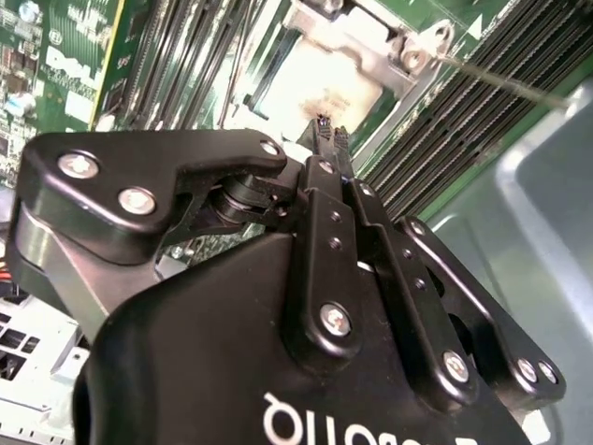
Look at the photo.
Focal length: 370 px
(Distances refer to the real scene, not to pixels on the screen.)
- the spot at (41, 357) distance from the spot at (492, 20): 11.5 inches
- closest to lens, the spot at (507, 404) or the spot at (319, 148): The spot at (507, 404)
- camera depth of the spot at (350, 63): 5.9 inches
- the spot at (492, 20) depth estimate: 5.6 inches
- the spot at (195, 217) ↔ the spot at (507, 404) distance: 3.7 inches
